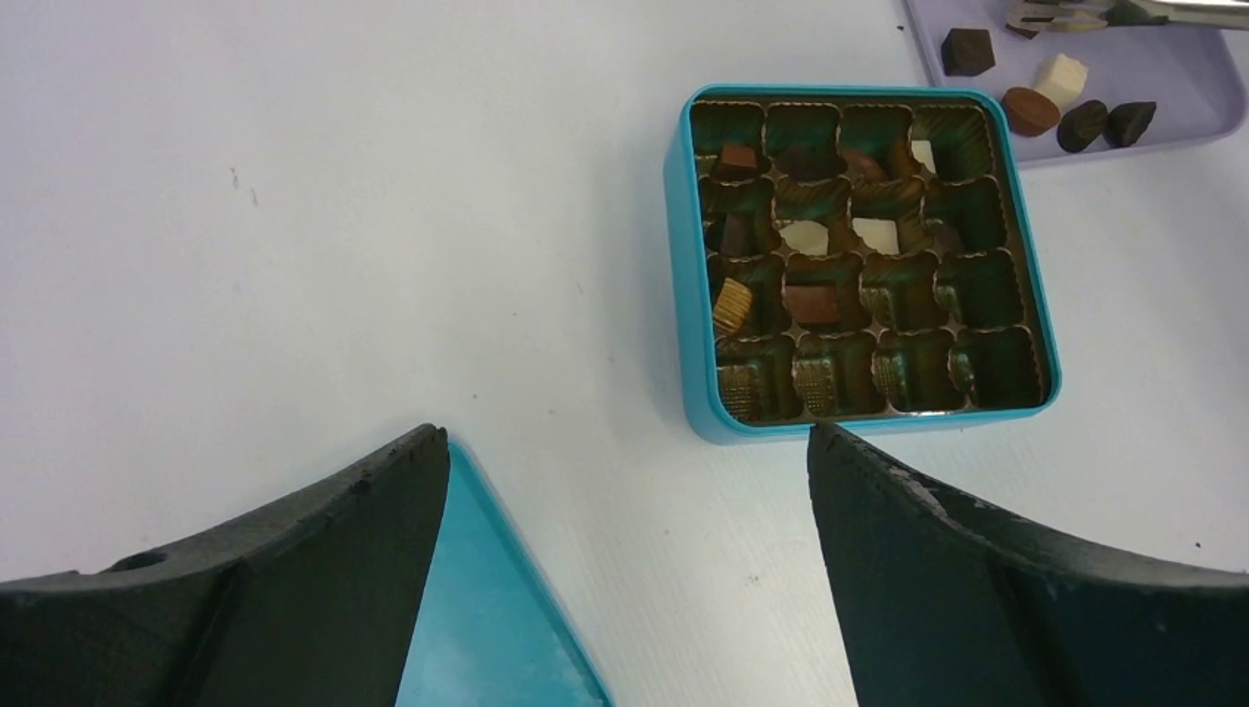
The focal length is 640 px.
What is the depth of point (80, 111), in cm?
34.3
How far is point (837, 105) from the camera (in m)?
0.345
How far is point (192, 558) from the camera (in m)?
0.074
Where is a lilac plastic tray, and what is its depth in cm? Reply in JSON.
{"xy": [1164, 65], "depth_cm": 43.9}
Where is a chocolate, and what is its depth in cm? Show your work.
Position in the image: (969, 44)
Edge pixels: (941, 52), (991, 52)
Size in the image = 991 - 941 = 50 px
True size ≈ 3.1 cm
Depth = focal length · true size / size in the image = 640 · 3.1 / 50 = 39.7 cm
